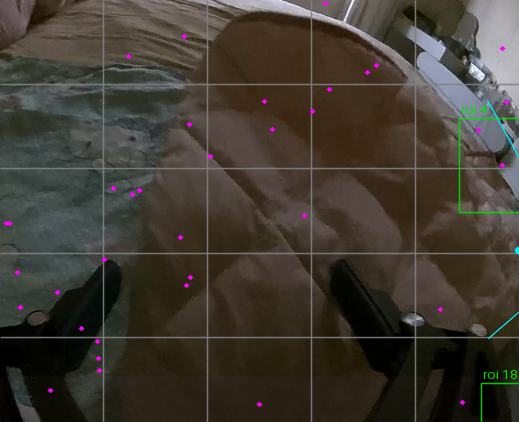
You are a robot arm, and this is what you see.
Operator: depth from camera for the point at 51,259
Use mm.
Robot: 153
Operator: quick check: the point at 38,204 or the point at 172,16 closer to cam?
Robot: point at 38,204
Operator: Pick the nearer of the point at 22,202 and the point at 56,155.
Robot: point at 22,202
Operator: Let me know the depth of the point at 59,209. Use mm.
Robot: 178
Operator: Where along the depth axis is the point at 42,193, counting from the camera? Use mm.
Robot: 177
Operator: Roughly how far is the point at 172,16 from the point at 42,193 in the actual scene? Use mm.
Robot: 556
